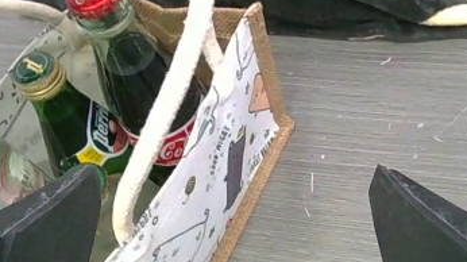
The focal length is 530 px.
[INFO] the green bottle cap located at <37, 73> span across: 3.0 cm.
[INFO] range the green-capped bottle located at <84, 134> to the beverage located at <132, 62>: 8.5 cm.
